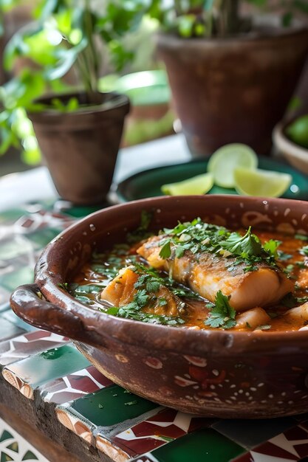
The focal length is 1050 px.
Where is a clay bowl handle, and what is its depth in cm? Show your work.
Position in the image: (46, 314)
Endpoints: (12, 294), (94, 342)
Apparent size = √((94 − 12)² + (342 − 294)²) = 95 px
Actual size ≈ 6.3 cm
Depth = focal length × actual size ÷ apparent size = 1050 × 6.3 ÷ 95 = 69.6 cm
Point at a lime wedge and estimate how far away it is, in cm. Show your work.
Position in the image: (261, 182)
Endpoints: (235, 180), (289, 184)
Apparent size = √((289 − 235)² + (184 − 180)²) = 54 px
Actual size ≈ 5.9 cm
Depth = focal length × actual size ÷ apparent size = 1050 × 5.9 ÷ 54 = 114.7 cm
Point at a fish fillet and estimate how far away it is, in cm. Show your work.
Position in the image: (219, 277)
Endpoints: (138, 253), (292, 290)
Apparent size = √((292 − 138)² + (290 − 253)²) = 158 px
Actual size ≈ 11.5 cm
Depth = focal length × actual size ÷ apparent size = 1050 × 11.5 ÷ 158 = 76.4 cm
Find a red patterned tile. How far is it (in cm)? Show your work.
Position in the image: (157, 431)
Endpoints: (114, 445), (210, 420)
Apparent size = √((210 − 114)² + (445 − 420)²) = 99 px
Actual size ≈ 7.1 cm
Depth = focal length × actual size ÷ apparent size = 1050 × 7.1 ÷ 99 = 75.3 cm
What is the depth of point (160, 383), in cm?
70.7
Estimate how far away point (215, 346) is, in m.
0.664
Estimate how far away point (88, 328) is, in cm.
69.7
